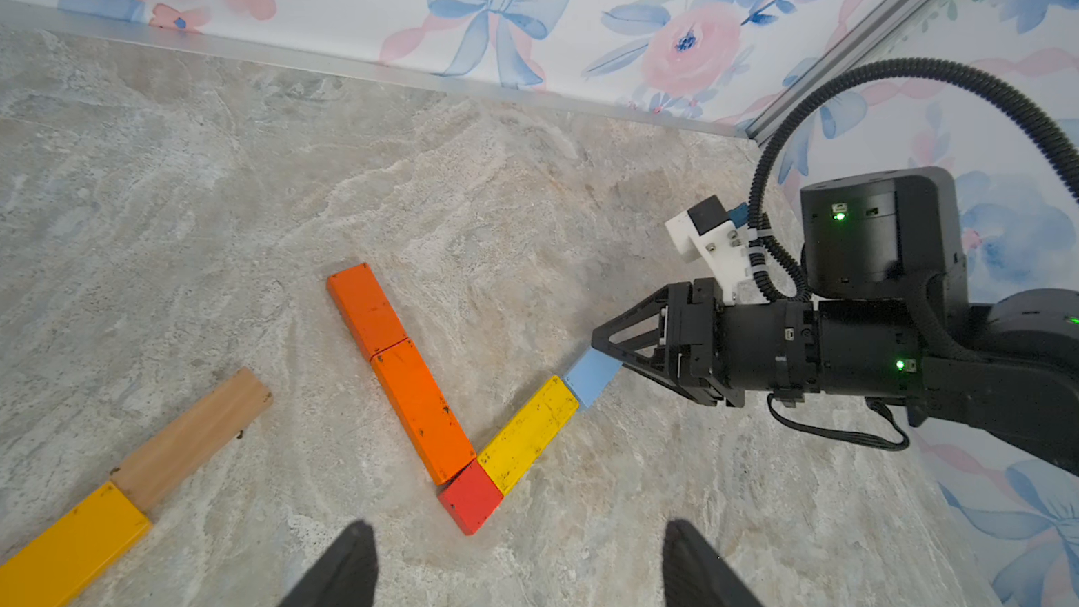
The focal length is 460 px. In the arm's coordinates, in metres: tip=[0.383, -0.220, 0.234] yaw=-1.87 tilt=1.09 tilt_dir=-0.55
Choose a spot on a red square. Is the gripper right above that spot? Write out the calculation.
Red square: pixel (470, 499)
Where the gripper would land: (359, 570)
Offset right in the image ≈ 0.060 m
Offset up in the image ≈ 0.036 m
Image right, in the arm's axes = (cos(yaw), sin(yaw)) = (cos(-1.87), sin(-1.87)) = (-0.295, -0.956)
Image up, in the arm's axes = (-sin(yaw), cos(yaw)) = (0.956, -0.295)
Move = offset right * image right + offset up * image up = 0.060 * (-0.295, -0.956) + 0.036 * (0.956, -0.295) = (0.017, -0.068) m
Target = tip + move = (0.383, -0.220) + (0.017, -0.068) = (0.400, -0.288) m
Distance to move = sqrt(0.017^2 + (-0.068)^2) = 0.070 m
Lined up (within 0.02 m)? 0.070 >= 0.02, so no
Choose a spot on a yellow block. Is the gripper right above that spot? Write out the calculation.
Yellow block: pixel (10, 605)
Where the gripper would land: (359, 570)
Offset right in the image ≈ -0.142 m
Offset up in the image ≈ -0.014 m
Image right, in the arm's axes = (cos(yaw), sin(yaw)) = (cos(-1.87), sin(-1.87)) = (-0.295, -0.956)
Image up, in the arm's axes = (-sin(yaw), cos(yaw)) = (0.956, -0.295)
Move = offset right * image right + offset up * image up = -0.142 * (-0.295, -0.956) + (-0.014) * (0.956, -0.295) = (0.029, 0.140) m
Target = tip + move = (0.383, -0.220) + (0.029, 0.140) = (0.412, -0.080) m
Distance to move = sqrt(0.029^2 + 0.140^2) = 0.143 m
Lined up (within 0.02 m)? 0.143 >= 0.02, so no
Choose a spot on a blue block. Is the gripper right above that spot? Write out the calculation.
Blue block: pixel (594, 370)
Where the gripper would land: (359, 570)
Offset right in the image ≈ 0.164 m
Offset up in the image ≈ 0.134 m
Image right, in the arm's axes = (cos(yaw), sin(yaw)) = (cos(-1.87), sin(-1.87)) = (-0.295, -0.956)
Image up, in the arm's axes = (-sin(yaw), cos(yaw)) = (0.956, -0.295)
Move = offset right * image right + offset up * image up = 0.164 * (-0.295, -0.956) + 0.134 * (0.956, -0.295) = (0.080, -0.196) m
Target = tip + move = (0.383, -0.220) + (0.080, -0.196) = (0.463, -0.416) m
Distance to move = sqrt(0.080^2 + (-0.196)^2) = 0.212 m
Lined up (within 0.02 m)? 0.212 >= 0.02, so no
